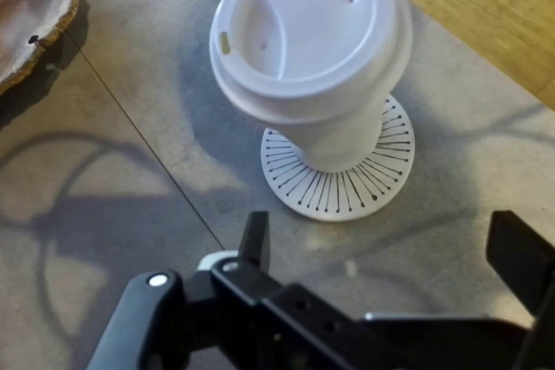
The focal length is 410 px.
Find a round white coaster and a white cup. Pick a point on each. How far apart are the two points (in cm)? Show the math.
Round white coaster: at (333, 197), depth ≈ 26.0 cm
White cup: at (311, 44), depth ≈ 16.6 cm
Offset in the image plane ≈ 6.8 cm
Depth offset = 26.0 − 16.6 = 9.4 cm
Distance = √(offset in the image plane² + depth offset²) = √(6.8² + 9.4²) = 11.6 cm
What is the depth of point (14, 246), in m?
0.30
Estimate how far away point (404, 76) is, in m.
0.29
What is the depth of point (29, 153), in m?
0.33
